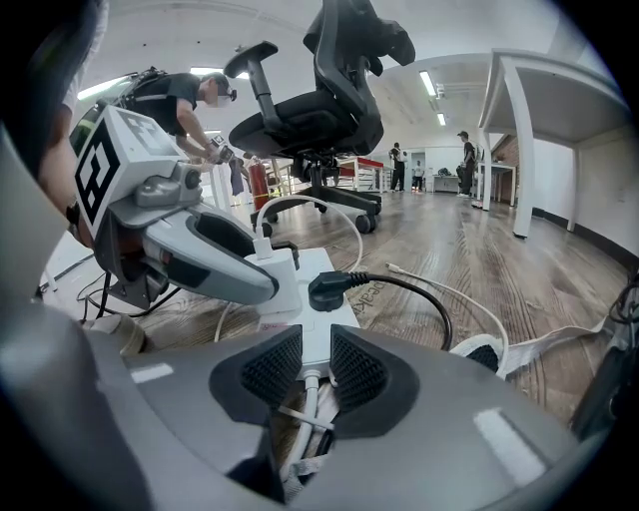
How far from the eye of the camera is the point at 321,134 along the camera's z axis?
1.438 ft

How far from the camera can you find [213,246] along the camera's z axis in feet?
0.306

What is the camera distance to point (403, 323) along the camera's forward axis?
0.141 meters

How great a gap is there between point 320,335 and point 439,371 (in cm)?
8.8

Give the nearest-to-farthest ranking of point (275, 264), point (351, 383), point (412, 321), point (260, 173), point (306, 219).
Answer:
point (351, 383) → point (275, 264) → point (412, 321) → point (306, 219) → point (260, 173)

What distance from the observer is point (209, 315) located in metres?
0.171

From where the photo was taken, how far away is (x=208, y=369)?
46 millimetres

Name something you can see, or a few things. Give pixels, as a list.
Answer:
- thick black cable [334, 290]
- black office chair [320, 109]

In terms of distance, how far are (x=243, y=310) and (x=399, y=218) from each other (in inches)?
27.65

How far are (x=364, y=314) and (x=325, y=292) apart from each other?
0.206 feet

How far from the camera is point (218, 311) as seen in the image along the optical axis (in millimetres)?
178

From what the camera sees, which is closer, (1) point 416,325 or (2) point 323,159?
(1) point 416,325

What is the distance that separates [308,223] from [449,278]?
59.1cm

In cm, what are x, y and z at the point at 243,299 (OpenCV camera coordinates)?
(-5.4, 3.4, 10.0)

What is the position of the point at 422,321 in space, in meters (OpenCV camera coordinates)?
(0.114, 0.076, 0.137)

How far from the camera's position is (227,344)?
6.9 centimetres

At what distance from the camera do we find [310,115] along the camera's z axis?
35.4cm

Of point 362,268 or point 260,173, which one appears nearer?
point 362,268
